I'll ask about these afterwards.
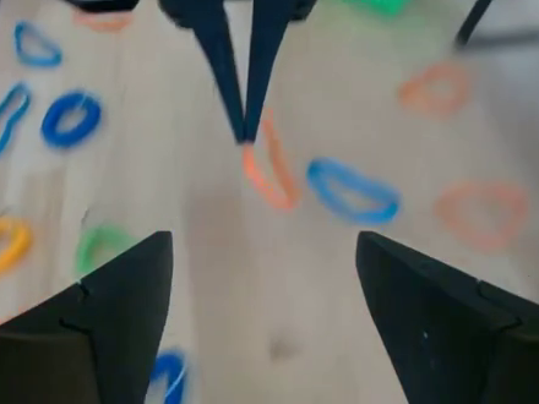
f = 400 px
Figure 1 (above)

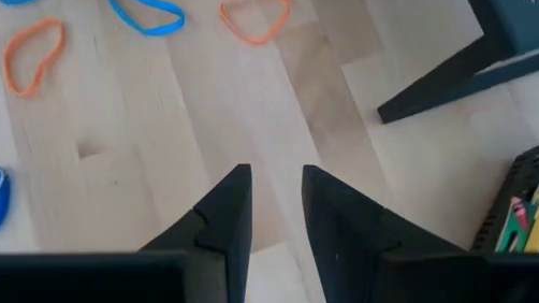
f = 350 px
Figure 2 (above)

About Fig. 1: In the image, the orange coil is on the right.
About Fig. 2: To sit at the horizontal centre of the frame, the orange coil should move right.
